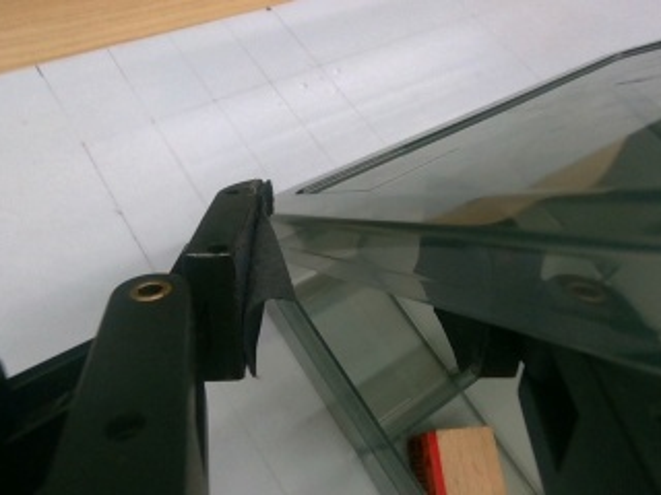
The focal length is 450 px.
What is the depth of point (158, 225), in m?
0.177
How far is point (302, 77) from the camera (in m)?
0.230
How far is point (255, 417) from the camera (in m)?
0.151
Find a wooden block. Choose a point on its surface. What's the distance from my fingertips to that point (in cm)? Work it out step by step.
Where the fingertips would meet: at (342, 228), depth ≈ 10.8 cm
Wooden block: at (455, 454), depth ≈ 14.1 cm
Forward = object depth − fingertip depth = 14.1 − 10.8 = 3.3 cm
Right of the fingertips ≈ 3.7 cm
Down from the fingertips ≈ 7.0 cm
Distance = √(forward² + right² + down²) = √(3.3² + 3.7² + 7.0²) = 8.6 cm
